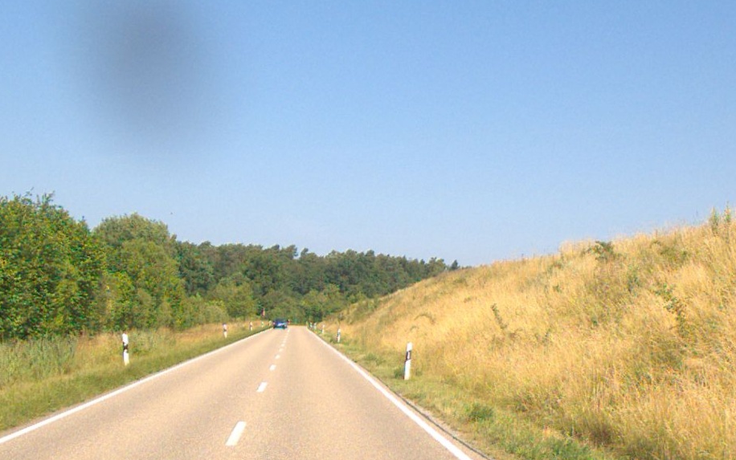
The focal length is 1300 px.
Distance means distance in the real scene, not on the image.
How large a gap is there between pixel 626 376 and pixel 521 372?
14.1 feet

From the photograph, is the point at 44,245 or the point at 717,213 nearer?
the point at 717,213

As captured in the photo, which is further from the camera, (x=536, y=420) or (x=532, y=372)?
(x=532, y=372)

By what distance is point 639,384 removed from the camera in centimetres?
1974

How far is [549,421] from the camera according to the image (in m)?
20.8

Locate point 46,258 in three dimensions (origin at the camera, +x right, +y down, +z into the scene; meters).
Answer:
(-14.83, 1.25, 59.97)

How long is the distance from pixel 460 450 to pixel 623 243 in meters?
25.3

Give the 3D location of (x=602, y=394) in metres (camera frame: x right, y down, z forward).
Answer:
(3.79, 2.54, 20.86)

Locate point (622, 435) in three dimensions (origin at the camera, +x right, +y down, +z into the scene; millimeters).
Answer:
(3380, 2600, 17067)

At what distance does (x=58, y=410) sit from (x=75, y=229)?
50348 mm

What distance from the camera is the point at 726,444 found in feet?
41.6

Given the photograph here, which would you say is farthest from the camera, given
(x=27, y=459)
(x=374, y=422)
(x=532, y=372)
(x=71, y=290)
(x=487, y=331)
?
(x=71, y=290)

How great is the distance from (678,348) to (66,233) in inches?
2104

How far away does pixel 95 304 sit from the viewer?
7383 centimetres

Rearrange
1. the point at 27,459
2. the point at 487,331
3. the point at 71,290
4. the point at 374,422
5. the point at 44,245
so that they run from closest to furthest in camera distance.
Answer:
the point at 27,459 → the point at 374,422 → the point at 487,331 → the point at 44,245 → the point at 71,290

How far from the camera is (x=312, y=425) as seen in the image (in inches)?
750

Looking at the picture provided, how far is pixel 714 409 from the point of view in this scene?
13.1 m

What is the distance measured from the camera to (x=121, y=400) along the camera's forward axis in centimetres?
2342

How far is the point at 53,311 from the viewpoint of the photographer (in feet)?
202

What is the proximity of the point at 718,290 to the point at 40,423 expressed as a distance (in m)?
11.8

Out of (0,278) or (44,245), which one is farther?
(44,245)

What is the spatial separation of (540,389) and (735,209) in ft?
35.4

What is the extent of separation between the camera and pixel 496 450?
51.9 ft
